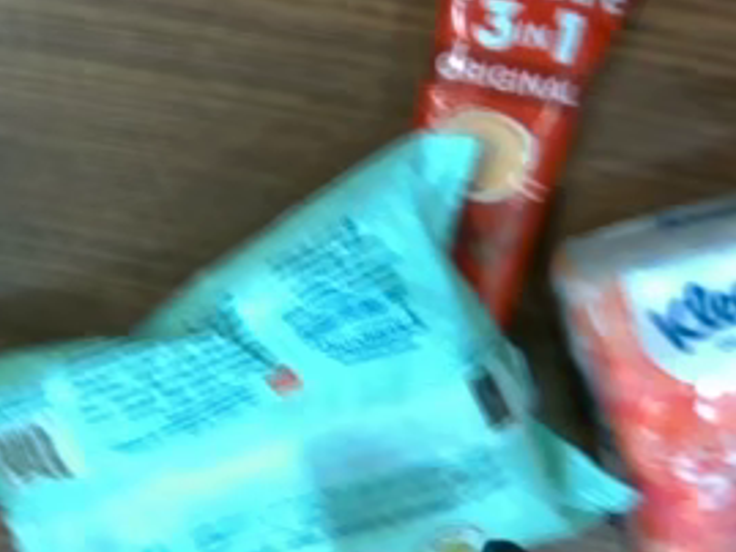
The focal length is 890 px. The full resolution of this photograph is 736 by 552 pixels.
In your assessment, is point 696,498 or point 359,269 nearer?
point 359,269

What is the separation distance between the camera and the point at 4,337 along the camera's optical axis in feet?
0.628

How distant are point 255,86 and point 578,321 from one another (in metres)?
0.075

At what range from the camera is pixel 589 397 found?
201 mm

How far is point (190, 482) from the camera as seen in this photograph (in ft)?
0.529

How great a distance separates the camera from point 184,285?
0.189m

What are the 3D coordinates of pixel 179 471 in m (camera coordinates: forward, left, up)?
(0.160, 0.035, -0.036)

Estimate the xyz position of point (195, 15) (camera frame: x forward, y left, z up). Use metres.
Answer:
(0.172, 0.034, 0.052)

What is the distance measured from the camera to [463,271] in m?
0.180

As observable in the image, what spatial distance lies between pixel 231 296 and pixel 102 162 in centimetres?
4.9

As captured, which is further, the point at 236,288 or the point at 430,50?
the point at 430,50

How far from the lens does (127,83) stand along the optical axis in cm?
17.6

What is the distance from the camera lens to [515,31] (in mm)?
166

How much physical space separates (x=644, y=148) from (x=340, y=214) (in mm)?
65

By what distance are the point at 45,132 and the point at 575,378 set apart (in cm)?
12.3

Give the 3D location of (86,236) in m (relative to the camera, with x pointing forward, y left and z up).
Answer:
(0.185, 0.061, 0.009)

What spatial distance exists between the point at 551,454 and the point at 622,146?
61 millimetres

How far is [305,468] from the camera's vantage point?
0.163 m

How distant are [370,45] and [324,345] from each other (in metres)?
0.061

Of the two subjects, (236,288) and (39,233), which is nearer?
(236,288)

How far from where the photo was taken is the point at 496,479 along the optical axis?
16.7 cm
